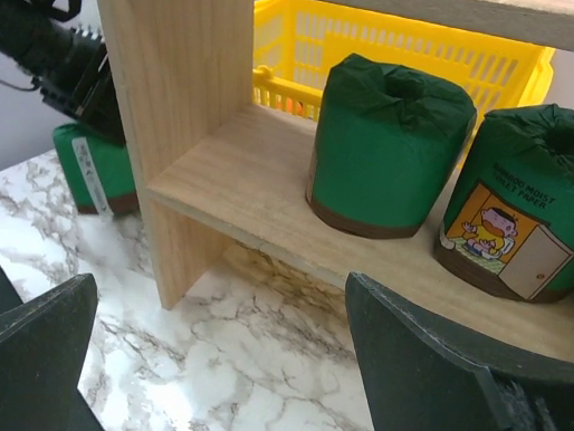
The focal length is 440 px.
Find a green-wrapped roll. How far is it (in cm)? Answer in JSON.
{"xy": [395, 124], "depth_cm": 30.0}
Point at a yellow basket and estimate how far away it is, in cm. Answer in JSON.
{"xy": [304, 35], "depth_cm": 81.1}
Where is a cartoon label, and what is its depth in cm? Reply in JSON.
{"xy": [505, 240], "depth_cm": 30.2}
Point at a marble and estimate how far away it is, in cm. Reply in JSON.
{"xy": [229, 391], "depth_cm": 50.5}
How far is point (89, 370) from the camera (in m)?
0.525
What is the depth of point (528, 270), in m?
0.305
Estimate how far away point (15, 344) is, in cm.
9.5
